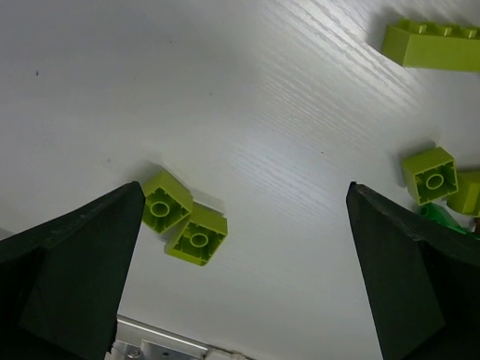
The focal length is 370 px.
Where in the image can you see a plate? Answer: The camera can't see the plate from here.
